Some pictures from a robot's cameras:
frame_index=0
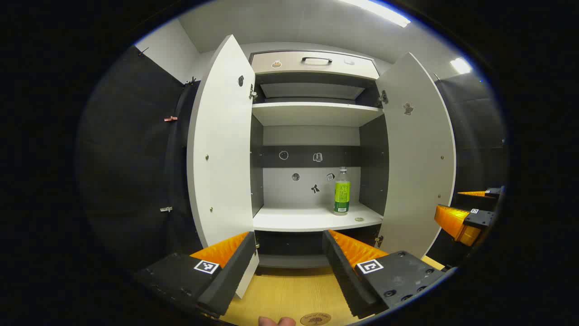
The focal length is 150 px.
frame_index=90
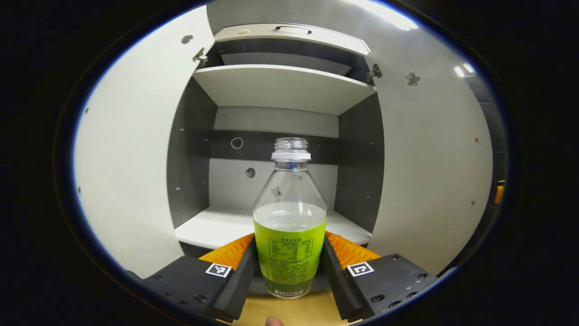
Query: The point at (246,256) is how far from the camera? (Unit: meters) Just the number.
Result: 0.088
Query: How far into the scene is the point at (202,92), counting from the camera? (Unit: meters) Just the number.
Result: 0.322
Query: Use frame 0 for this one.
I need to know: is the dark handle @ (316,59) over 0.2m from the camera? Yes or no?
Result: Yes
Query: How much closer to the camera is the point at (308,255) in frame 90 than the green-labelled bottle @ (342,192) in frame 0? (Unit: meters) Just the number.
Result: 0.429
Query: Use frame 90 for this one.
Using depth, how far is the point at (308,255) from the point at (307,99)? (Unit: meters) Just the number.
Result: 0.471
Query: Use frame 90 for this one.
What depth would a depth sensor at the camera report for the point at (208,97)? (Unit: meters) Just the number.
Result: 0.377
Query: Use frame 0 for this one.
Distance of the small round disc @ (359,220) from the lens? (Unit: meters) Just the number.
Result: 0.458
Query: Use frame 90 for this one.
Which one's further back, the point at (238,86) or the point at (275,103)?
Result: point at (275,103)
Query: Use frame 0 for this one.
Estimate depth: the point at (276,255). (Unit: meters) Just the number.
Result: 0.487
